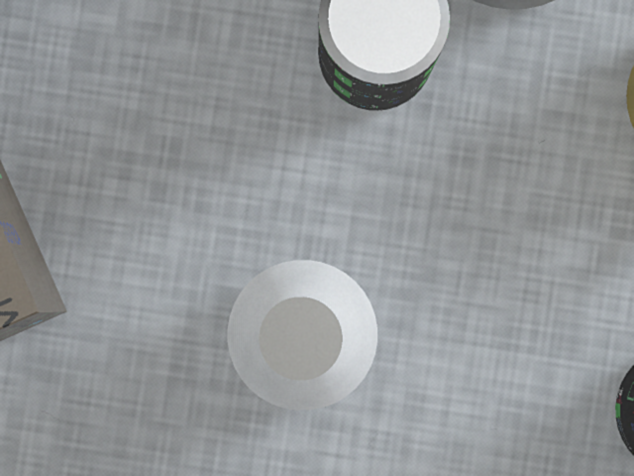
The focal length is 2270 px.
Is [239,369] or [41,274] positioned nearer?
[239,369]

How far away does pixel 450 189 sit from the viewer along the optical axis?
1043 millimetres

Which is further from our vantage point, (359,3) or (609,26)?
(609,26)

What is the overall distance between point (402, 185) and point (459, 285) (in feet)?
0.17

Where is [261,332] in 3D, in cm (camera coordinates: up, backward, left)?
(-3.4, -81.0, 2.0)

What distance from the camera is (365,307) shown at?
896mm

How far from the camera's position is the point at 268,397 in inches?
35.31

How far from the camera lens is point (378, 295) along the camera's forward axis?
1.04 m

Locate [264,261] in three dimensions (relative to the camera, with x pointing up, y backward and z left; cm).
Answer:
(-1.1, -104.2, 2.4)

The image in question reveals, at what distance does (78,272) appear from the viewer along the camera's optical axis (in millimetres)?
1042

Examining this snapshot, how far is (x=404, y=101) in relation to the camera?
102.9 centimetres

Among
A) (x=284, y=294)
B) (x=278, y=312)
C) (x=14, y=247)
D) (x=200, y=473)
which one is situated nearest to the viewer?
(x=278, y=312)

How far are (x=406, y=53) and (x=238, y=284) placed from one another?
17.8 cm

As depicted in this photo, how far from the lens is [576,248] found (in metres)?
1.04

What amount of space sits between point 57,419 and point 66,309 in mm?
51

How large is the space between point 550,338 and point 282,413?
0.13 metres

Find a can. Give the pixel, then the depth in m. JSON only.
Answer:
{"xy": [379, 49], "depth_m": 0.911}

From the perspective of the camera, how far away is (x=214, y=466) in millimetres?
1040
